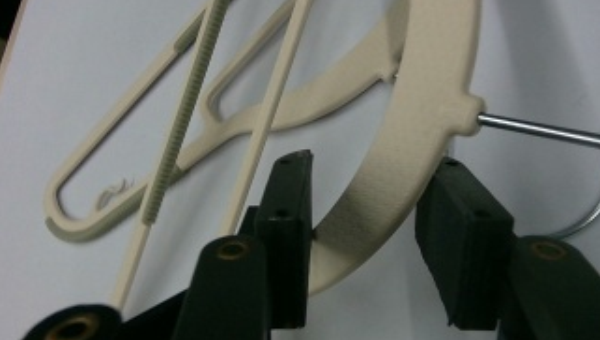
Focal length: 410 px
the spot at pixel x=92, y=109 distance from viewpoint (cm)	29
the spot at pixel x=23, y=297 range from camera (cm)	27
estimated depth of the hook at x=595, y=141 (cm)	11
